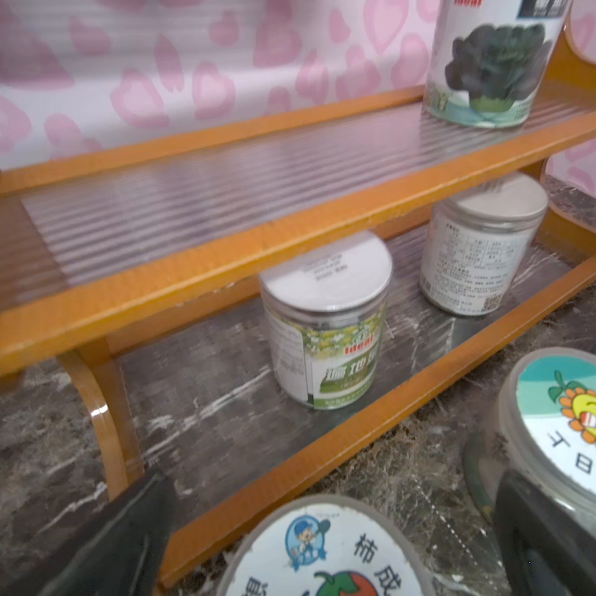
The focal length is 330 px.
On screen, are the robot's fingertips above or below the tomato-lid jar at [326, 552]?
above
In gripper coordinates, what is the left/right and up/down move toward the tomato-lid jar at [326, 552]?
0.002 metres left; 0.054 metres down
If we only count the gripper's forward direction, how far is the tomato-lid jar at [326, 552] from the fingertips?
~0.011 metres
